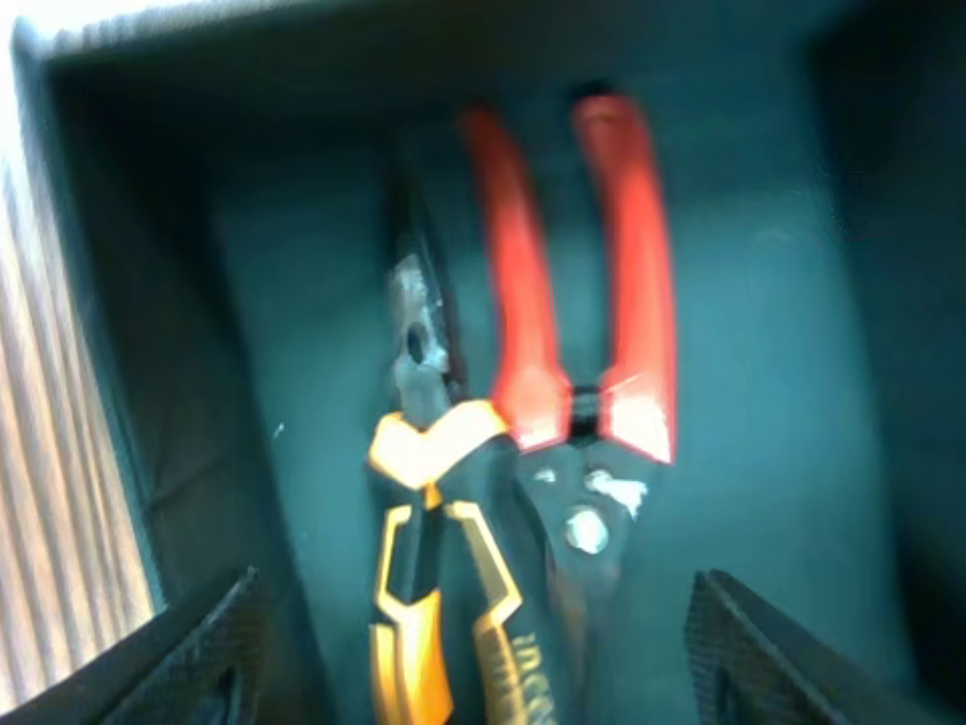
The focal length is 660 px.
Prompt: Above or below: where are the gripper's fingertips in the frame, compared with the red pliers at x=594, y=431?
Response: below

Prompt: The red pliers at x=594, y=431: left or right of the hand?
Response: right

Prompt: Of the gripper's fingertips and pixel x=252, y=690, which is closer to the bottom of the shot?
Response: pixel x=252, y=690

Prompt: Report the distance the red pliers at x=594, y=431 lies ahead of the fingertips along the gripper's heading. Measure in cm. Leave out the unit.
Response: 8.0

